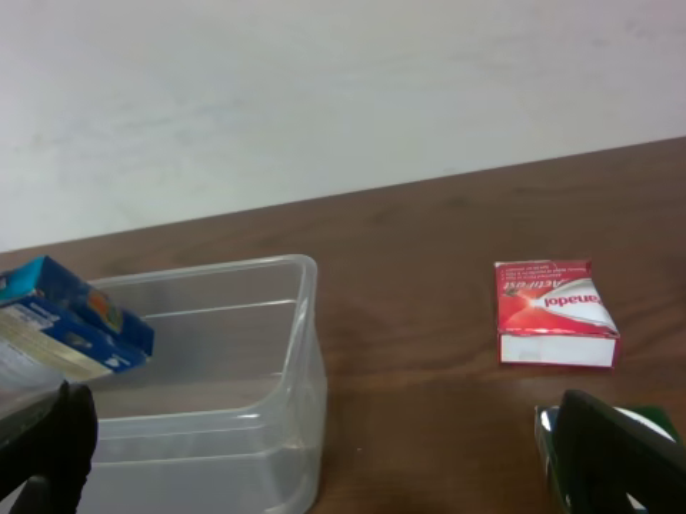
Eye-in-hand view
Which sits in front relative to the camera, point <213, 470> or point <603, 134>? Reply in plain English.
That would be point <213, 470>.
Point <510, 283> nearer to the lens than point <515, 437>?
No.
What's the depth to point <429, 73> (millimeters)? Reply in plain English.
549 mm, roughly.
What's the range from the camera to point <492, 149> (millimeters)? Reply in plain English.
That's 596 mm.
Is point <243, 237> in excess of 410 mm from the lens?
Yes.
